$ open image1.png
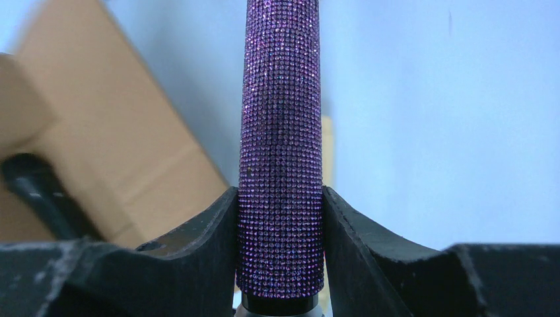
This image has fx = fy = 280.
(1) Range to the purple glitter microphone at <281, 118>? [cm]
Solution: 11.9cm
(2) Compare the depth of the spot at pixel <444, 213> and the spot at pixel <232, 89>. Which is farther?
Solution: the spot at pixel <232, 89>
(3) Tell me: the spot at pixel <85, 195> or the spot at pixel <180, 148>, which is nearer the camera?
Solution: the spot at pixel <180, 148>
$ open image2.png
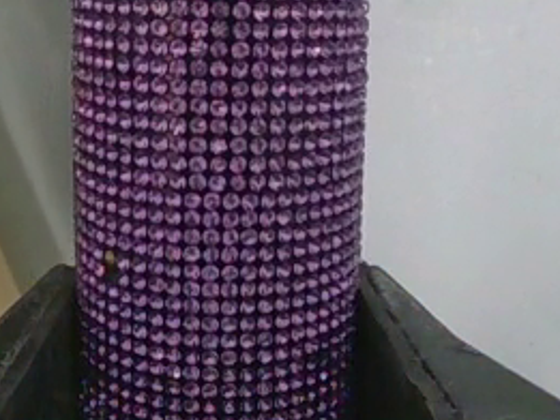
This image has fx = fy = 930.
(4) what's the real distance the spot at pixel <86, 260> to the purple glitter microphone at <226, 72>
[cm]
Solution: 3.4cm
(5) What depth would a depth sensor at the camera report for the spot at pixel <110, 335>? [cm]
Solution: 12.1cm
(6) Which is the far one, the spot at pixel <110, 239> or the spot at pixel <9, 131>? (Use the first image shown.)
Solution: the spot at pixel <110, 239>
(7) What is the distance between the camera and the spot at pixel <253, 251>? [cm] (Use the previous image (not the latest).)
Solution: 11.2cm
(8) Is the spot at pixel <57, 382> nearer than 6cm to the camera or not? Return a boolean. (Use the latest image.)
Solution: false
